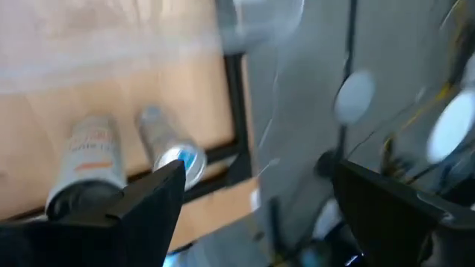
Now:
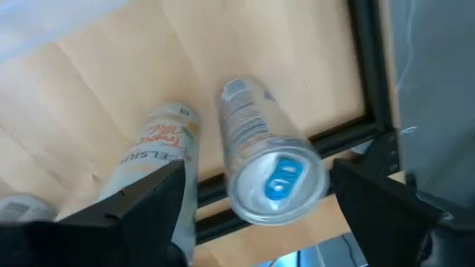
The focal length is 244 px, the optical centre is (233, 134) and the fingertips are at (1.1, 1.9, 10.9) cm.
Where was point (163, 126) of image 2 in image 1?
[99, 131]
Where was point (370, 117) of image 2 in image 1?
[236, 141]
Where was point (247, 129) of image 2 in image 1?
[164, 136]
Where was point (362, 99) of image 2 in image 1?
[233, 130]
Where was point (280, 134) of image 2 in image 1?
[185, 139]
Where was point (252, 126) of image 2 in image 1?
[167, 134]
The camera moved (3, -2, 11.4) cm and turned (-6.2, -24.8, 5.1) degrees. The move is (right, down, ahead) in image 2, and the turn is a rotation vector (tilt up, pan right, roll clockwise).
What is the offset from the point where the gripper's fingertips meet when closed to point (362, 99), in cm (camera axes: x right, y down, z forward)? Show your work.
Match in image 1: (233, 130)
Lens distortion: small, but there's too little parallax to triangulate reliably
Estimated depth ~ 26.5 cm
Right of the camera = (x - centre x) * depth / focal length = (362 - 233) * 26.5 / 244 = 14.0 cm
Down from the camera = (y - centre y) * depth / focal length = (99 - 134) * 26.5 / 244 = -3.8 cm
From the fingertips = (right, down, depth) - fingertips = (14.0, -3.8, 26.5) - (1.1, 1.9, 10.9) = (12.9, -5.7, 15.6) cm
Would the fingertips close on that exact spot? no
